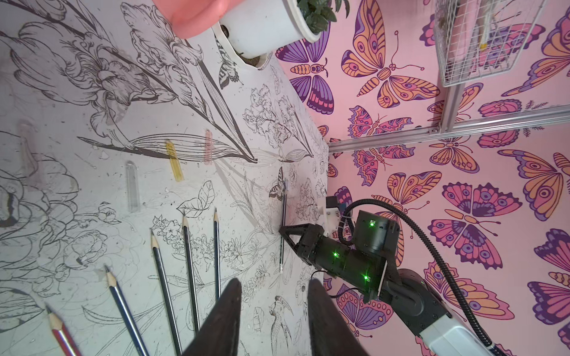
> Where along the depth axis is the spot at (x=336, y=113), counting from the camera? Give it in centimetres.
74.0
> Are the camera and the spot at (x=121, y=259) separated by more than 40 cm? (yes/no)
No.
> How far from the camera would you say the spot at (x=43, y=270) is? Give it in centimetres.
15.4
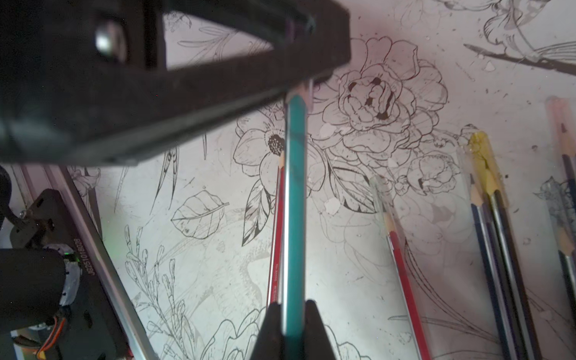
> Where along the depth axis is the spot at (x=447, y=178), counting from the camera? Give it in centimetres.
17.3
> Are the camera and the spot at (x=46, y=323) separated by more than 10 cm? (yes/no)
Yes.
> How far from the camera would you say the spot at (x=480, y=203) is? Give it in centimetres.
15.8
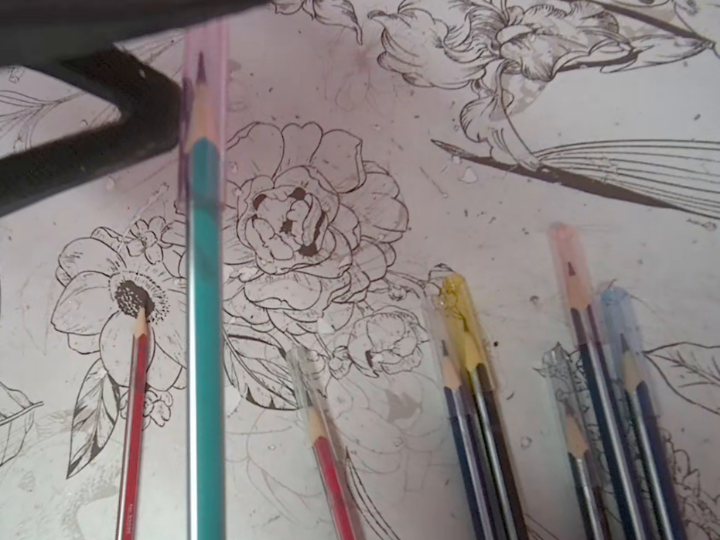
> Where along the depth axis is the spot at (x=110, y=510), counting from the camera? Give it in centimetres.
19.4
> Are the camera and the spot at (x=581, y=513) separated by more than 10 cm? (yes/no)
Yes.
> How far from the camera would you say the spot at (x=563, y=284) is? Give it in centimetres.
24.5
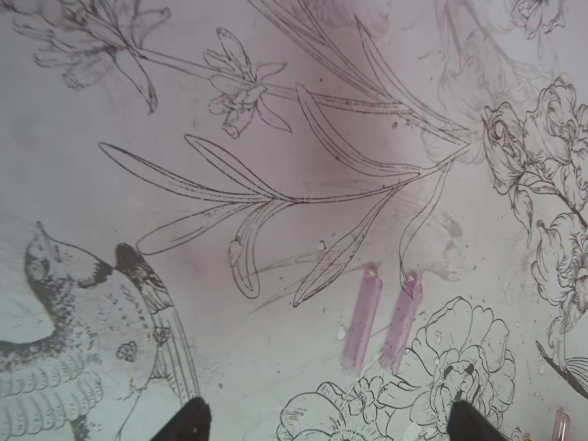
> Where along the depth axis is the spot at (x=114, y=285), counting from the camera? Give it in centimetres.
13.3
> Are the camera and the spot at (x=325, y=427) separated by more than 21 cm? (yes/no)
No.
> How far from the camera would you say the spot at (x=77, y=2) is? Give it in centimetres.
12.7
